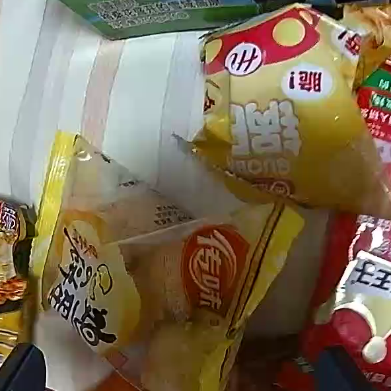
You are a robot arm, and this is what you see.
Query: How far is the surface at (x=6, y=232) located from the surface at (x=35, y=95), in cm?
Result: around 6.4 cm
Query: How far is the surface at (x=95, y=65) located from the surface at (x=376, y=300), in cm?
Result: around 14.2 cm
Query: How far is the surface at (x=101, y=27) located from the surface at (x=6, y=111), in cm?
Result: around 6.2 cm
Query: Along the viewing direction, how far away is the surface at (x=219, y=199), in cm?
Result: around 14.7 cm
Query: Is distance camera to the surface at (x=6, y=111) smaller than 40 cm? Write 1 for yes and 0 for no.
Result: 1
Query: Say how much deeper the surface at (x=95, y=65) sits than the surface at (x=376, y=300). (in cm)
Result: around 4.6 cm
